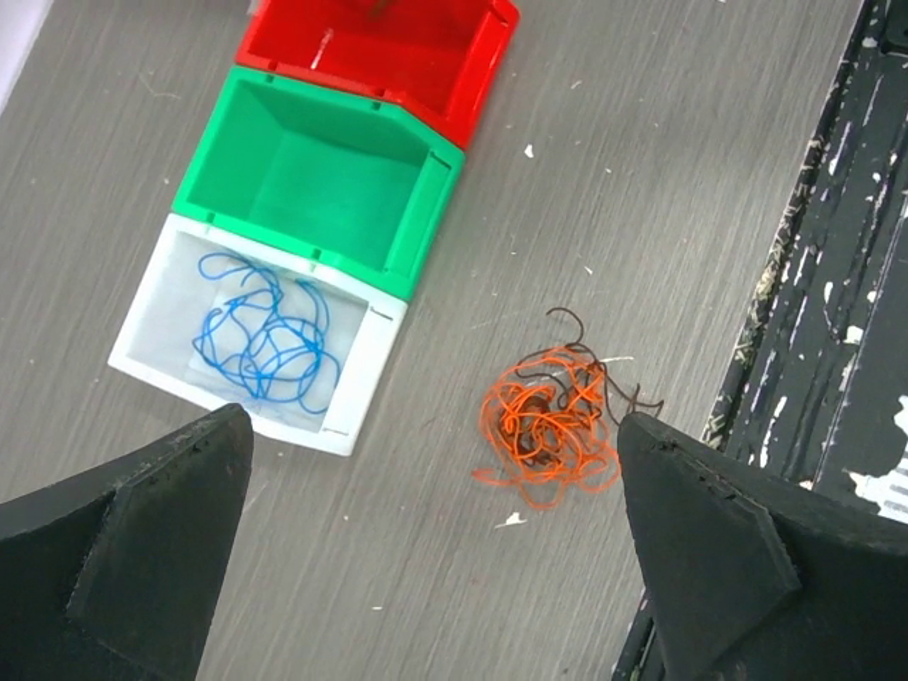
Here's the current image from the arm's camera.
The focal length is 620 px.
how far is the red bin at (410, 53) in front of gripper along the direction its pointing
~433 millimeters

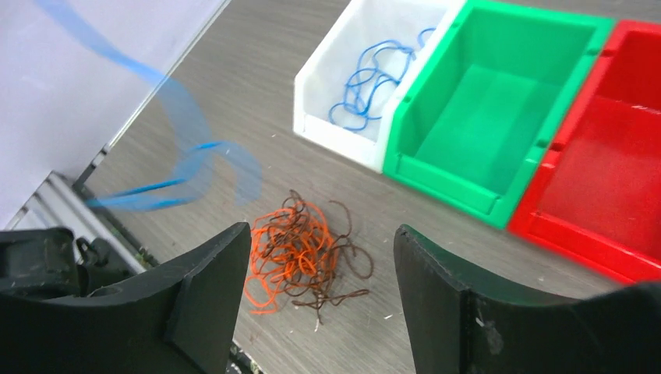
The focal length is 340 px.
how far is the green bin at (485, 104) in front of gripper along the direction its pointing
~215 millimeters

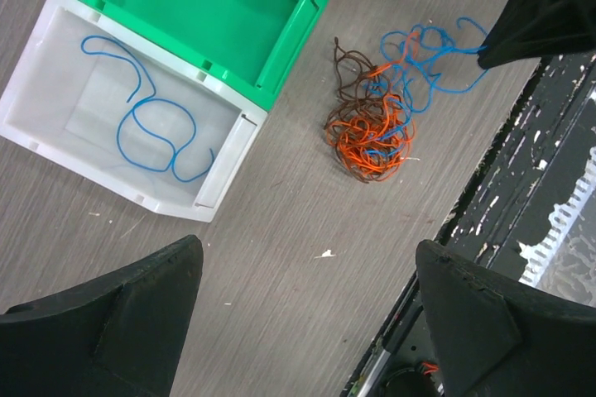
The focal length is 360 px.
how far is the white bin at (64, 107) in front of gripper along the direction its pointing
~196 millimeters

